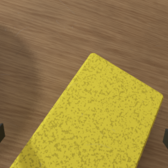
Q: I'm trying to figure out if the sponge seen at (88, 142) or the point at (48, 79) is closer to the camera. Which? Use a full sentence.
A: Between the point at (48, 79) and the sponge seen at (88, 142), the nearer to the camera turns out to be the sponge seen at (88, 142).
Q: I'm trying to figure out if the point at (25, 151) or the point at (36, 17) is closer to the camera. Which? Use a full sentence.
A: Between the point at (36, 17) and the point at (25, 151), the nearer to the camera turns out to be the point at (25, 151).
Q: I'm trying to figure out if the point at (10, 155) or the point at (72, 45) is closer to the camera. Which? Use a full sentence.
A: Between the point at (72, 45) and the point at (10, 155), the nearer to the camera turns out to be the point at (10, 155).
